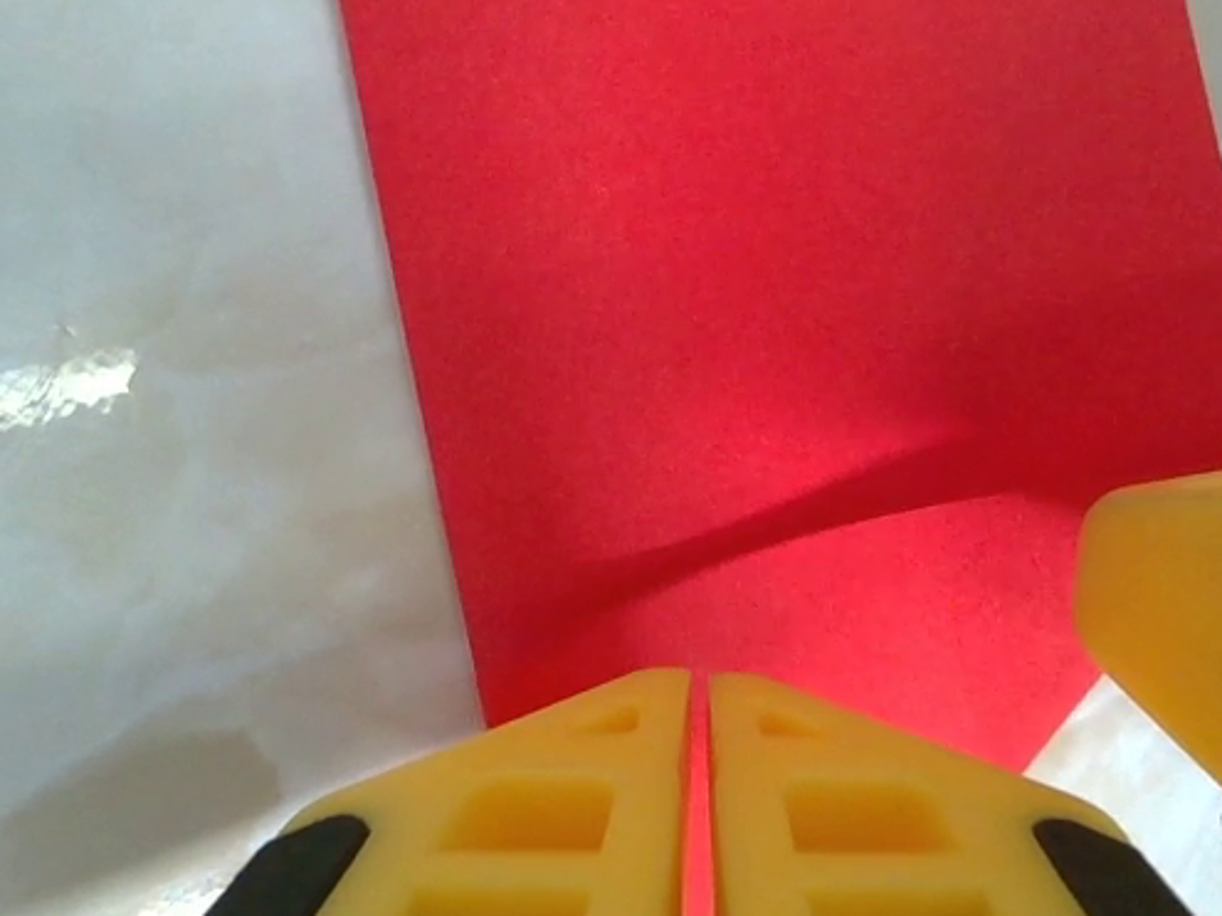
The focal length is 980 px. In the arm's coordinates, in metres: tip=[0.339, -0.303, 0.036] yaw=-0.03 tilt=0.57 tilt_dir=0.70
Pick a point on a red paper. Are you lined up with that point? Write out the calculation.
Red paper: pixel (806, 213)
Where the gripper would land: (629, 650)
Gap right in the image ≈ 0.023 m
Gap up in the image ≈ 0.050 m
Image right, in the arm's axes = (cos(yaw), sin(yaw)) = (cos(-0.03), sin(-0.03)) = (1.000, -0.030)
Image up, in the arm's axes = (-sin(yaw), cos(yaw)) = (0.030, 1.000)
Move = gap right × image right + gap up × image up = 0.023 × (1.000, -0.030) + 0.050 × (0.030, 1.000) = (0.025, 0.049) m
New position = tip + move = (0.339, -0.303) + (0.025, 0.049) = (0.364, -0.254) m
Length of the move = √(0.025² + 0.049²) = 0.055 m
Lined up (within 0.02 m)? 0.055 ≥ 0.02, so no
